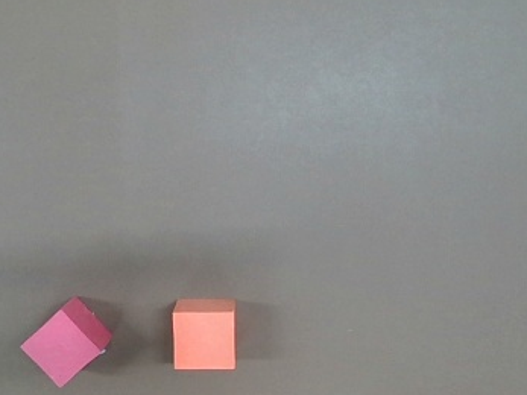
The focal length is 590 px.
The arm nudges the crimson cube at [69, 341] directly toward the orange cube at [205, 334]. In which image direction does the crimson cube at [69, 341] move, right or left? Right.
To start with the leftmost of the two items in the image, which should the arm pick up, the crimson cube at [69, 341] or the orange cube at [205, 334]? The crimson cube.
